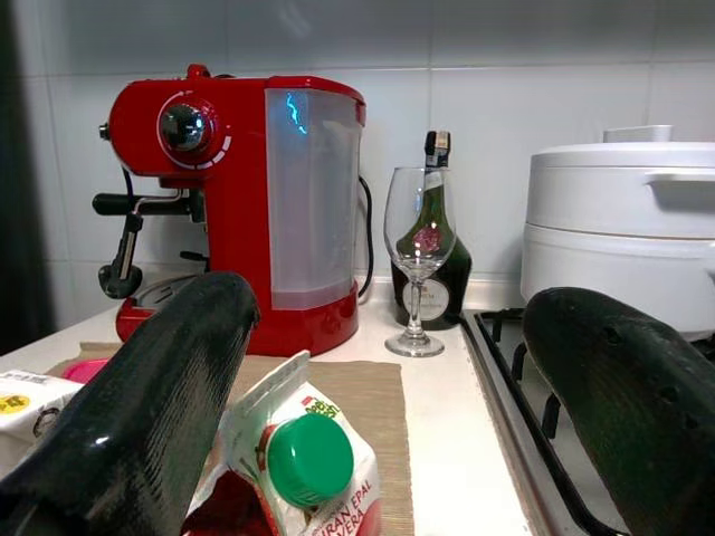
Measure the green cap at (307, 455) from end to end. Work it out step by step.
Actual size: about 2.8 cm
Edges: (292, 420), (327, 500)
Size in the image = sqrt((327 - 292)^2 + (500 - 420)^2) = 87 px
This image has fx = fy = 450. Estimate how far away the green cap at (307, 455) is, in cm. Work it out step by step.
Depth = focal length * actual size / size in the image = 450 * 2.8 / 87 = 14.5 cm
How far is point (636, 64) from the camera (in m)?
0.579
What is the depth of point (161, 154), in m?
0.435
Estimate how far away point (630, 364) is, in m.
0.069
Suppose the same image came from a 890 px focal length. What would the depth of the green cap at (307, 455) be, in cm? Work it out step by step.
Depth = focal length * actual size / size in the image = 890 * 2.8 / 87 = 28.6 cm
